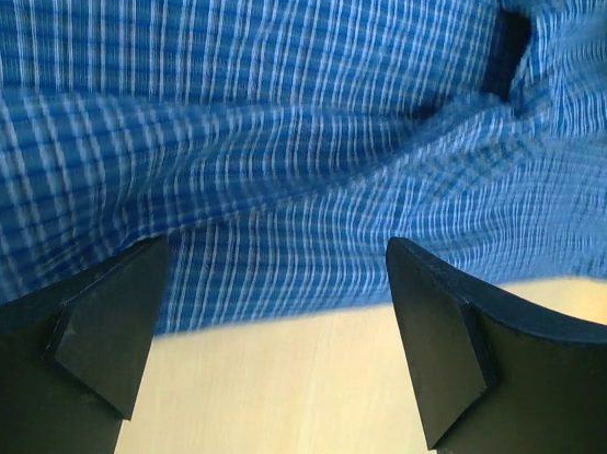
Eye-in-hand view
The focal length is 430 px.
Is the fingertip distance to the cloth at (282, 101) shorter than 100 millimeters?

yes

